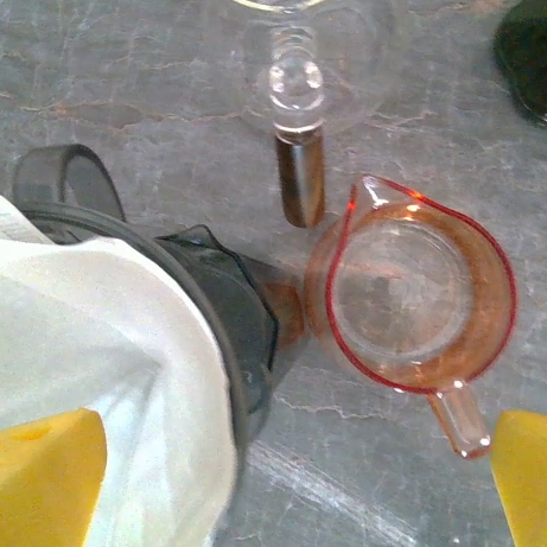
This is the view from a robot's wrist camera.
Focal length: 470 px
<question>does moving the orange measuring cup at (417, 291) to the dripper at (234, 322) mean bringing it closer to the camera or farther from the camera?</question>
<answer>closer</answer>
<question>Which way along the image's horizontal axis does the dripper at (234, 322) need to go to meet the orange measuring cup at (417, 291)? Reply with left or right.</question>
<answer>right</answer>
